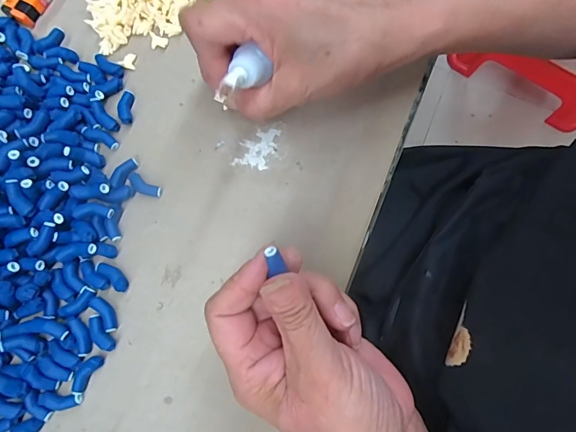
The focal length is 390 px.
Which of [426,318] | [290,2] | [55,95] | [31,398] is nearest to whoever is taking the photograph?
[290,2]

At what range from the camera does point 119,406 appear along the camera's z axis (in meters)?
0.239

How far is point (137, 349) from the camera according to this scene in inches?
9.63

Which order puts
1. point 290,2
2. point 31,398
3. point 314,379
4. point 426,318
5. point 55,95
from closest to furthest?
point 314,379
point 290,2
point 31,398
point 55,95
point 426,318

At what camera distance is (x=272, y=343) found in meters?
0.200

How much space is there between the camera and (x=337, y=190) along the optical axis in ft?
0.891

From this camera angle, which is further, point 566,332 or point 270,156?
point 270,156

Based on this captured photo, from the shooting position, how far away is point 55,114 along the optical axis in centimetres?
26.3

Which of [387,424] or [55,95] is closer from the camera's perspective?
[387,424]

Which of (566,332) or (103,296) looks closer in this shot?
(566,332)

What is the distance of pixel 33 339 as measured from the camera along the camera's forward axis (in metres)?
0.237

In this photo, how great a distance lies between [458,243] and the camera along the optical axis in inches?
12.63

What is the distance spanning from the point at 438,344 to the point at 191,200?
0.698ft

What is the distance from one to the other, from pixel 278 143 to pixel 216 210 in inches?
2.50

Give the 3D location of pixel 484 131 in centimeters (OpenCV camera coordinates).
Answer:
(54.0, -23.4, 108.0)

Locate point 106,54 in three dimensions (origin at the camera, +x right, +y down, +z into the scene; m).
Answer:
(-0.132, -0.117, 0.285)

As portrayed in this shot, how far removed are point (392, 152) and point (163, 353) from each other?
20.5 centimetres

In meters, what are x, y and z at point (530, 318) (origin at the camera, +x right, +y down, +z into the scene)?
(0.119, 0.050, 0.193)

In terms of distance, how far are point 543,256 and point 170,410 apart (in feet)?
0.743

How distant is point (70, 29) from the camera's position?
0.289 metres

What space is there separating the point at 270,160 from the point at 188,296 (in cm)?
10.5

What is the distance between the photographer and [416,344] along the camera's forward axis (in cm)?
30.4

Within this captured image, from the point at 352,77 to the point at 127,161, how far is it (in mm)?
156
